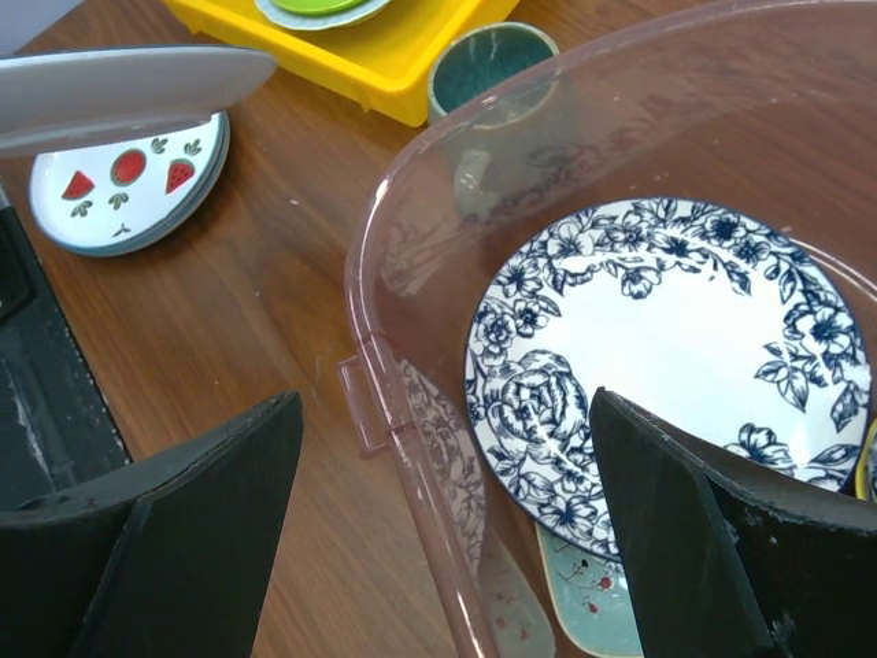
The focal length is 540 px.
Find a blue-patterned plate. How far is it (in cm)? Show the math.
Location: (677, 305)
Edge pixels: (473, 424), (845, 306)
Span in the image = √((845 − 473)² + (424 − 306)²) = 390 px
Physical span ≈ 21.4 cm
Distance = focal length × physical span ÷ span in the image = 540 × 21.4 ÷ 390 = 29.6 cm
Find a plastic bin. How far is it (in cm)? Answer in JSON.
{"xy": [732, 103], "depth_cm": 28.5}
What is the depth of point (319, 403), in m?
0.40
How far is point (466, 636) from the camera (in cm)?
18.8
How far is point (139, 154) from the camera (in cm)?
50.3
